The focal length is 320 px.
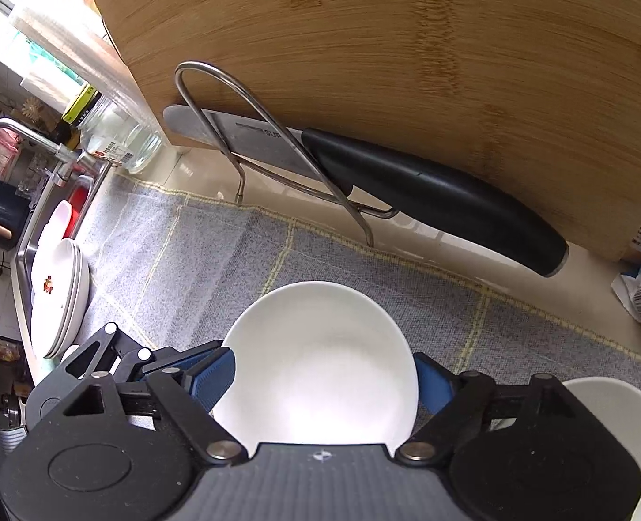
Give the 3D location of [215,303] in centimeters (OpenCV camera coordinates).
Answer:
(-8.6, 3.5, 25.9)

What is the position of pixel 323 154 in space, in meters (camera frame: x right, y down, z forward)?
(0.001, -0.051, 0.154)

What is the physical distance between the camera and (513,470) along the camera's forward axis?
42 millimetres

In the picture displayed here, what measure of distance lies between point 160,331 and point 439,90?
0.293 metres

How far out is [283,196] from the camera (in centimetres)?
26.6

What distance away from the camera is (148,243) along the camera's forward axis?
0.335 m

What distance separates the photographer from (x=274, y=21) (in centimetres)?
12.1

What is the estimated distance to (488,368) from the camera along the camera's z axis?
15.9 cm

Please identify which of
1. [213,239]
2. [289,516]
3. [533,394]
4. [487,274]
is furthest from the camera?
[213,239]

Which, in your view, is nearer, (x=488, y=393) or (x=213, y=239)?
(x=488, y=393)

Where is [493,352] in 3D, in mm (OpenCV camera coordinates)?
(98, 51, 161)

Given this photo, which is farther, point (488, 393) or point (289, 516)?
point (488, 393)

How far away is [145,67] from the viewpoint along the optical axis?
202mm

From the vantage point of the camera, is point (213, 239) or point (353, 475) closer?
point (353, 475)

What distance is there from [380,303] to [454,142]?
111mm

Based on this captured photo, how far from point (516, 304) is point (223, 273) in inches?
8.64

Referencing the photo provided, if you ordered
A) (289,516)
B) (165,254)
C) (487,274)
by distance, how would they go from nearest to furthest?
(289,516)
(487,274)
(165,254)

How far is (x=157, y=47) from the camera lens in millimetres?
174

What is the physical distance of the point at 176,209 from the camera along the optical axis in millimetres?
329

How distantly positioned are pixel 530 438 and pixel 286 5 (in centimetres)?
17.0

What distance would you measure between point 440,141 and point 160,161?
39.6 centimetres

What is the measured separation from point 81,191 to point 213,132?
0.591m

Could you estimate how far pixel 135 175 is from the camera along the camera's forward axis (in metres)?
0.428
